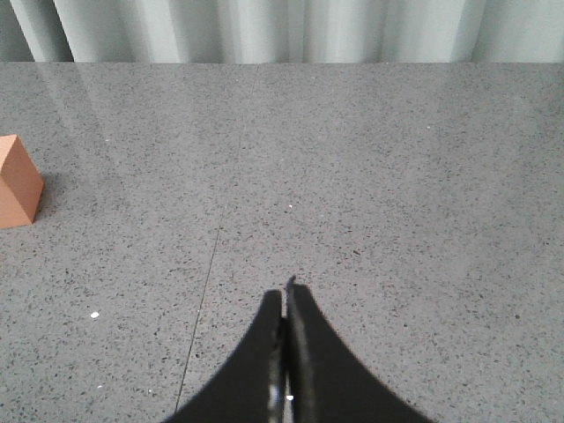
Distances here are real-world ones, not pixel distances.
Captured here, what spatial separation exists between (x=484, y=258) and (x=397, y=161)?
14.0 cm

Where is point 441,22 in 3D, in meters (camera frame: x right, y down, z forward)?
(0.220, -0.243, 0.594)

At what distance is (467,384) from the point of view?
11.30 inches

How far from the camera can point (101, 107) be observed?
559mm

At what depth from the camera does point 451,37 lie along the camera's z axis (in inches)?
23.70

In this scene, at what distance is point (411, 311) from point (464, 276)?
59 mm

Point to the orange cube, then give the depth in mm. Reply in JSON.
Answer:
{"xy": [15, 181], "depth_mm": 389}

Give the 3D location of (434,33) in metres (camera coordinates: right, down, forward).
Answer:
(0.215, -0.234, 0.608)

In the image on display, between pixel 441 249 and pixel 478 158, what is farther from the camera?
pixel 478 158

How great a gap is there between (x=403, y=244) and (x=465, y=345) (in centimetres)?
9.7

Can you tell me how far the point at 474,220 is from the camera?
0.394 meters

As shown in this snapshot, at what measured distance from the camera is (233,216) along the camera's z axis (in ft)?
1.332

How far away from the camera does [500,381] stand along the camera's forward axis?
0.944 ft

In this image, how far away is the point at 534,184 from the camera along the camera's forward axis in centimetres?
42.9

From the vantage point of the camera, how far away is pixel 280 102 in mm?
556

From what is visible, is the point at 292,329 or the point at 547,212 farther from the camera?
the point at 547,212

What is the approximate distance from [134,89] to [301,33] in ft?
0.823

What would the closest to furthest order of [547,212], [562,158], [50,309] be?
[50,309] → [547,212] → [562,158]
